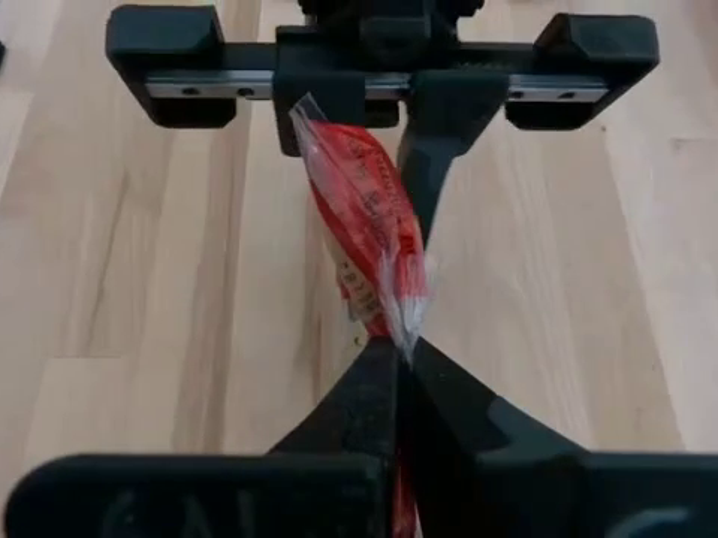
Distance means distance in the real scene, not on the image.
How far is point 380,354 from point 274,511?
0.193ft

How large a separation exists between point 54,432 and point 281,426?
0.109 meters

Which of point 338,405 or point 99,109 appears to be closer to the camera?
point 338,405

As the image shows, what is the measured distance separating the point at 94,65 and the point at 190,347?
20.8 centimetres

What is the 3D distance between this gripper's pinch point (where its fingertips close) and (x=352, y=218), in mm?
33

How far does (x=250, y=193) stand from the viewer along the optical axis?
11.30 inches

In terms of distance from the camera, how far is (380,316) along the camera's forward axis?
10.7cm

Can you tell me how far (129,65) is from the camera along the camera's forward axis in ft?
0.499

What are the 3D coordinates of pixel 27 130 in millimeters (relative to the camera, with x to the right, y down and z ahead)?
(-204, -85, 292)

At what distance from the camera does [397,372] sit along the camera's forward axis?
87 mm

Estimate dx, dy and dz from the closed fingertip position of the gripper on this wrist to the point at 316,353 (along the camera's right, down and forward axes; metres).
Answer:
(-0.030, 0.025, 0.144)

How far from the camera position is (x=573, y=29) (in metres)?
0.160

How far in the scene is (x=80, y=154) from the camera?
288mm

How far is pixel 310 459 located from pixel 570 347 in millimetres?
261

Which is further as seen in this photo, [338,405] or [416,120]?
[416,120]

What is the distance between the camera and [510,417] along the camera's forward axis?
0.224 ft

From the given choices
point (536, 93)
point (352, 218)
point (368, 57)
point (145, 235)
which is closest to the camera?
point (352, 218)

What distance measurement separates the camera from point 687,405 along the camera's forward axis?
258 millimetres

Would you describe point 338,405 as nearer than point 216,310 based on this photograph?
Yes

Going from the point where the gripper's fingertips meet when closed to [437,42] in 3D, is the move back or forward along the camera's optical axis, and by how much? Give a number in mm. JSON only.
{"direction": "forward", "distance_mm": 52}

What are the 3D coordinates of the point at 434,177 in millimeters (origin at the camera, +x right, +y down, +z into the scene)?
(26, -31, 167)

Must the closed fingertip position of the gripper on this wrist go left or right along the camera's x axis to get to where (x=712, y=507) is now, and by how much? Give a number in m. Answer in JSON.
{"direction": "right", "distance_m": 0.019}

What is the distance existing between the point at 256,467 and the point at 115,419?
0.235 meters

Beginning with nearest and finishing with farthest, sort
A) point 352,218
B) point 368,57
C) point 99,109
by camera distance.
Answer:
point 352,218 → point 368,57 → point 99,109

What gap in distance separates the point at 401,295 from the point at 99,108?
0.286 metres

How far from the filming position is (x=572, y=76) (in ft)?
0.575

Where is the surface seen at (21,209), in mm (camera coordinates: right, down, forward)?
(-194, -34, 271)
